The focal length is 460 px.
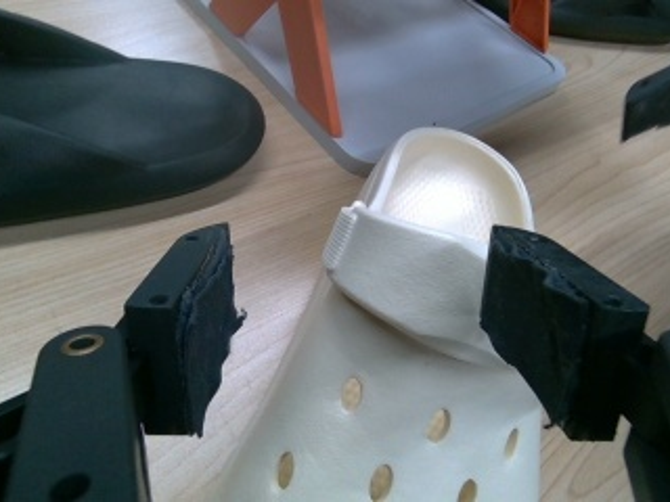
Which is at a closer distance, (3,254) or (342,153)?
(3,254)

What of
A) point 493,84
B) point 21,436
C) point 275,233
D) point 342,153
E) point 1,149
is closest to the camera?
point 21,436

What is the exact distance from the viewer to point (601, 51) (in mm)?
445

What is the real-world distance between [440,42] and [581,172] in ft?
0.484

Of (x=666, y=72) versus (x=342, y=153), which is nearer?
(x=666, y=72)

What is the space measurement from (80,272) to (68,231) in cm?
2.4

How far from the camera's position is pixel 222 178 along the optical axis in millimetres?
237

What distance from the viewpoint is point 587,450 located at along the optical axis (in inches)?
8.44

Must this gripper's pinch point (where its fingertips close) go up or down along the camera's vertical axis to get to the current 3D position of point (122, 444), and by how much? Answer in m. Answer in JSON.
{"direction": "down", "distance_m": 0.020}

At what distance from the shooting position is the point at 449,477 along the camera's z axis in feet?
0.500

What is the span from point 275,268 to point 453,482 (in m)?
0.123

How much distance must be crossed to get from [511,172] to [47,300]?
0.224 metres

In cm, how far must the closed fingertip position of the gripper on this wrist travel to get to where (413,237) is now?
2.7

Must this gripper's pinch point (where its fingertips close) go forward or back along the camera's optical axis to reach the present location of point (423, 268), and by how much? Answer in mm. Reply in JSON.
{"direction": "forward", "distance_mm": 20}

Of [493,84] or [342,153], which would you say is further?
[493,84]

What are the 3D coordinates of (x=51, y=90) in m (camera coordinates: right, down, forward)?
(-0.144, -0.081, 0.222)

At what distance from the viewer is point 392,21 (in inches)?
14.50

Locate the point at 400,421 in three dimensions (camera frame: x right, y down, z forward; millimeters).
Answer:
(22, 57, 153)

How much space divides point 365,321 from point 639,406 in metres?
0.095

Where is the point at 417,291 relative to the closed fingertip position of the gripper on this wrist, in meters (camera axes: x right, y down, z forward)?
(0.019, 0.010, 0.023)

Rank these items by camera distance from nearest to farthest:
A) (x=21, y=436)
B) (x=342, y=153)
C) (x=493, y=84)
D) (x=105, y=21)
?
(x=21, y=436), (x=342, y=153), (x=105, y=21), (x=493, y=84)

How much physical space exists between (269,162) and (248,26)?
0.323 ft

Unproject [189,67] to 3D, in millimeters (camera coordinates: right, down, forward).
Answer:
(-82, -103, 251)

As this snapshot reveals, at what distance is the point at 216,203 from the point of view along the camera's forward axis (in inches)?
9.44

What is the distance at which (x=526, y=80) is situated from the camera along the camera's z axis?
1.195 ft

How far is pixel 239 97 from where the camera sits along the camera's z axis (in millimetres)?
250

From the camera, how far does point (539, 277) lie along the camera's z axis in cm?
8.5
